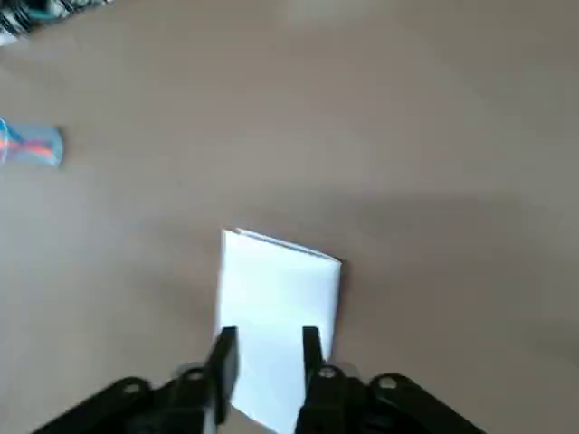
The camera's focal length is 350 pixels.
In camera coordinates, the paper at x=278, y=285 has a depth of 39 cm.
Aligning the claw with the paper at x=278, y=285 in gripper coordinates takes 1 cm left and 5 cm down.
